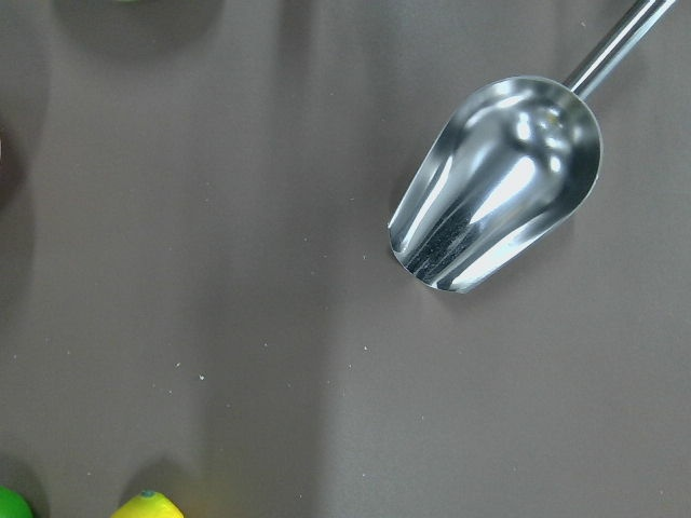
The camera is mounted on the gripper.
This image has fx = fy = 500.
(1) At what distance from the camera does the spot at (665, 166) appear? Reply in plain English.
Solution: I'd estimate 33.7 centimetres.
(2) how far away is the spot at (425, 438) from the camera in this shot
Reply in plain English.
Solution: About 34.0 centimetres from the camera.
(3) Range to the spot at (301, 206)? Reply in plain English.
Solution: 35.5 centimetres or so.
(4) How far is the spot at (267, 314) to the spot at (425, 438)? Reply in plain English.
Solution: It's about 13.9 centimetres.
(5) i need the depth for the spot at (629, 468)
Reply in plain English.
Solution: Its depth is about 33.0 centimetres.
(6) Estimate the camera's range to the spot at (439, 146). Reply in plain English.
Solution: About 31.5 centimetres from the camera.
